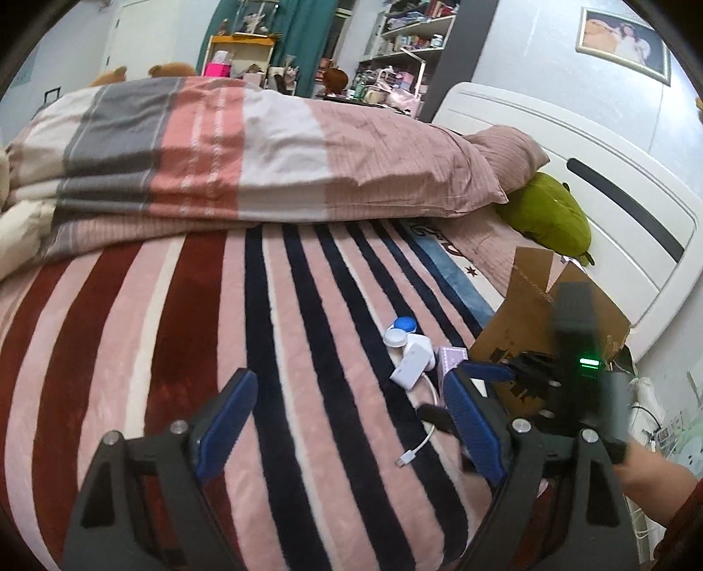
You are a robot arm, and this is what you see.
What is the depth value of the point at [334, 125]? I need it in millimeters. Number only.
483

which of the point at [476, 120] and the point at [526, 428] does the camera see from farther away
point at [476, 120]

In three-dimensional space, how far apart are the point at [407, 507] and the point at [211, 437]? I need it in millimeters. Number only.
212

